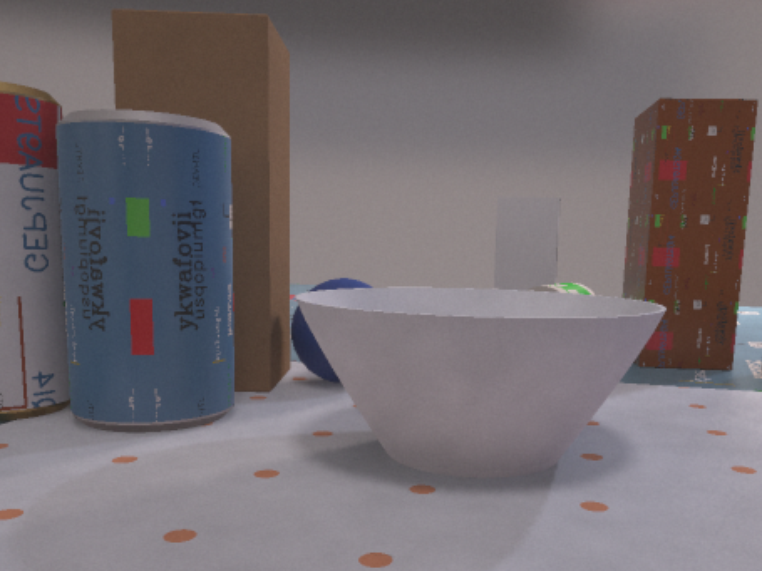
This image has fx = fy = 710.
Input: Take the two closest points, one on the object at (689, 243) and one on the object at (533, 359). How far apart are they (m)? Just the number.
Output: 0.17
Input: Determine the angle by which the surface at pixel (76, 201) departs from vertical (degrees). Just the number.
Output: 0
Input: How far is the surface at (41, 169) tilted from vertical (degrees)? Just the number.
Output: 0
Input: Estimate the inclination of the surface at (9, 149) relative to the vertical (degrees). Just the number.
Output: 0
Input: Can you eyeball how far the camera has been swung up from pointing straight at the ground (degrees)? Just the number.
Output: 87
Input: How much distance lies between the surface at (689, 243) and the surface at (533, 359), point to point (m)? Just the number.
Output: 0.30
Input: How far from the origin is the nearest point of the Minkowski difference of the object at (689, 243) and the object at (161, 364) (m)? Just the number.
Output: 0.27
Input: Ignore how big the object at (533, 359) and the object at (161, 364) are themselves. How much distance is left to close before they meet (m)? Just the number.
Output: 0.04
